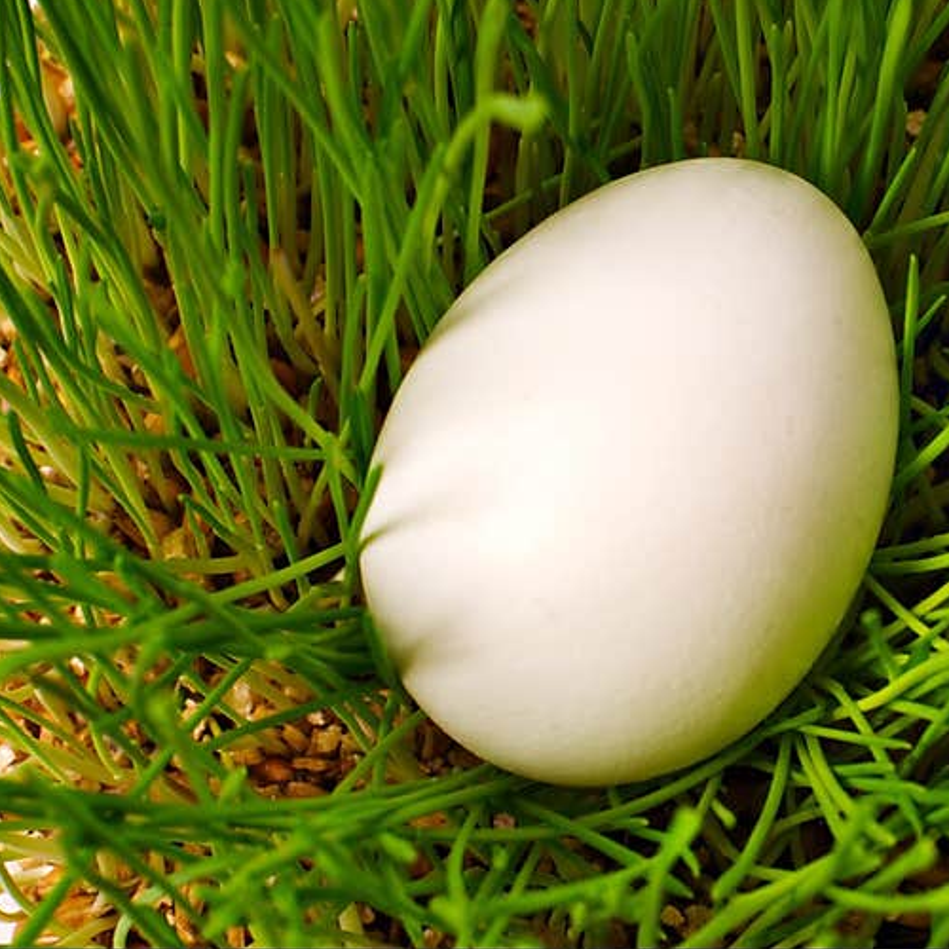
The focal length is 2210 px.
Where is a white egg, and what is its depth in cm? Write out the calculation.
Pixel: (634, 473)
Edge pixels: (486, 758), (794, 177)
Apparent span = √((794 - 486)² + (758 - 177)²) = 658 px
True span ≈ 5.6 cm
Depth = focal length · true span / apparent span = 2210 · 5.6 / 658 = 18.8 cm
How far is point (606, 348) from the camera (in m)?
0.188
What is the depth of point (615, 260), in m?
0.194
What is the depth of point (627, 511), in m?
0.184
